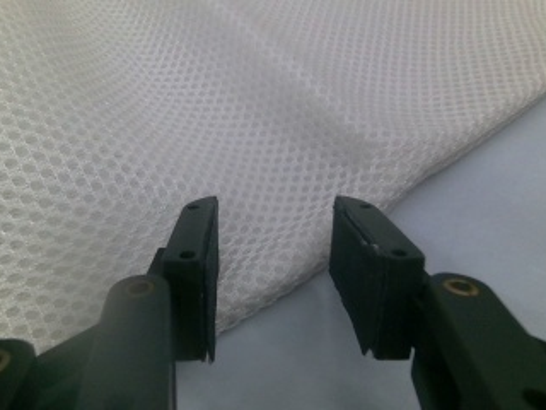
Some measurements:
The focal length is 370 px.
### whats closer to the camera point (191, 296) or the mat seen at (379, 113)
That's point (191, 296).

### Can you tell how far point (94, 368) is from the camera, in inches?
Point (94, 368) sits about 1.9 in away.

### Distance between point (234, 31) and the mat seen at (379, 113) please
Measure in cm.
7.7 cm or so.

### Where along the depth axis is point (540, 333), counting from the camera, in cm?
I'd estimate 11.5 cm.

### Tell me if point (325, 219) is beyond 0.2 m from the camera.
No.

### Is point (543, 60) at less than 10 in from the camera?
Yes.

